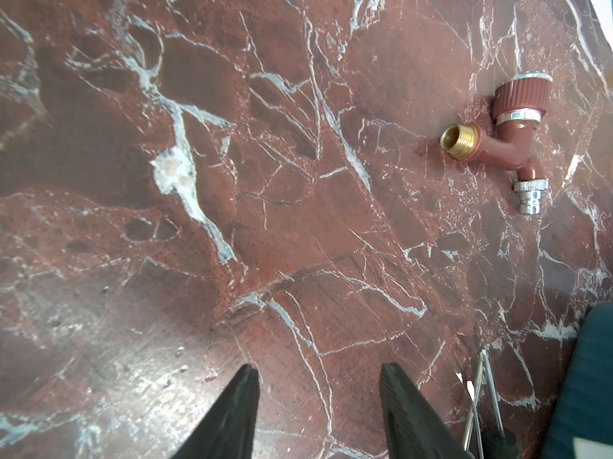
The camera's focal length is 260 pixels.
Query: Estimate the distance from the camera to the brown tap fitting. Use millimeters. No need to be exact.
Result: 206 mm
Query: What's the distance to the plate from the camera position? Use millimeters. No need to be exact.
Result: plate not visible
